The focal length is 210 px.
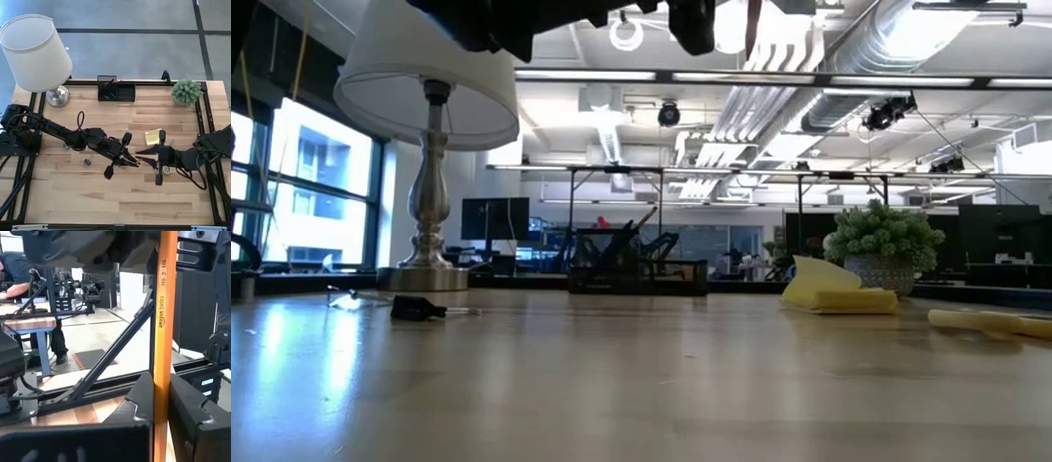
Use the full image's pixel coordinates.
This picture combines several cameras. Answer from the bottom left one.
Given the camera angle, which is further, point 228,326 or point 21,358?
point 228,326

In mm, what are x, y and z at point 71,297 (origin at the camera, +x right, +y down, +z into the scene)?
(-341, -390, 1728)

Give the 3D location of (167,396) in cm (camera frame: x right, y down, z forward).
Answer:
(2.2, 2.1, 8.6)

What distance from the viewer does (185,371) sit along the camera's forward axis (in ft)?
2.034

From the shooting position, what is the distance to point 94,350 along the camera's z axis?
303.8cm

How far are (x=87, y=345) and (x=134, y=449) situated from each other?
127.26 inches

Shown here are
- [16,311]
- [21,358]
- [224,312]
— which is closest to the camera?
[21,358]

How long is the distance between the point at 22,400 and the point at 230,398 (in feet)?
6.936

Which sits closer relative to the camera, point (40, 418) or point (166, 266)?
point (166, 266)

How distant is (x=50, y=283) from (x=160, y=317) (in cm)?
166.1

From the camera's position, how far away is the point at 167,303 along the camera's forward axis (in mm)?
85

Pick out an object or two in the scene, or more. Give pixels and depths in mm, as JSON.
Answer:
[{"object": "orange-yellow pencil", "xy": [159, 327], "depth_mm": 87}]

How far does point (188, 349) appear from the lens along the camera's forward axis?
307.0 centimetres

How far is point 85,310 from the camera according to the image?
1.689 metres

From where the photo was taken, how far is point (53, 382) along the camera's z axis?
608 millimetres

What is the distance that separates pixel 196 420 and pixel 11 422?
0.476 m

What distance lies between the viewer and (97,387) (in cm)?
56.1

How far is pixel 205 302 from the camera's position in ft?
8.572
